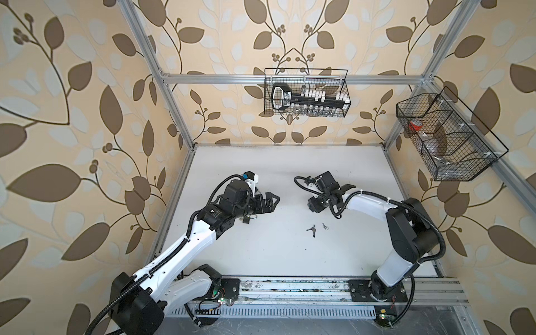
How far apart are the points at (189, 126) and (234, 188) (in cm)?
76.9
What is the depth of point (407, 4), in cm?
74.0
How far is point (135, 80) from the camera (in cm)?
80.2
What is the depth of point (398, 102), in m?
0.86
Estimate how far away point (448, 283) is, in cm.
78.1
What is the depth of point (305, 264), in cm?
84.0
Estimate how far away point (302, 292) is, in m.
0.76
